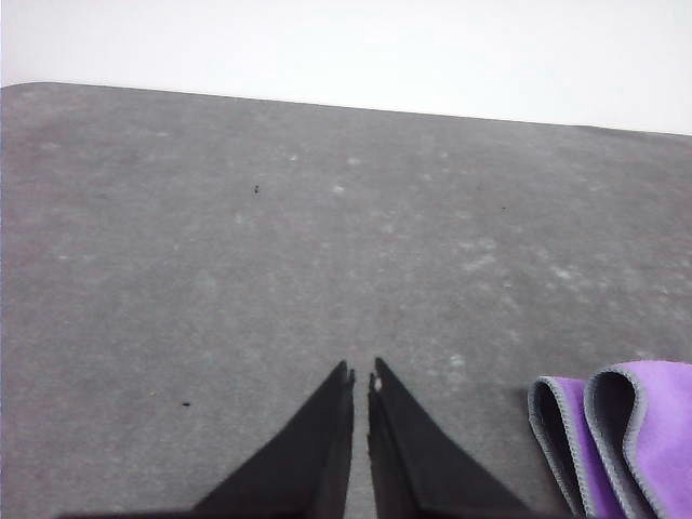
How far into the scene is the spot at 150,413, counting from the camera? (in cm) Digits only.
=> 24.3
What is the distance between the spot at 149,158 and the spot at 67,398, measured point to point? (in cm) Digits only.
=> 30.6
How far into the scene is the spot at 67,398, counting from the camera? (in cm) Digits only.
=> 24.6
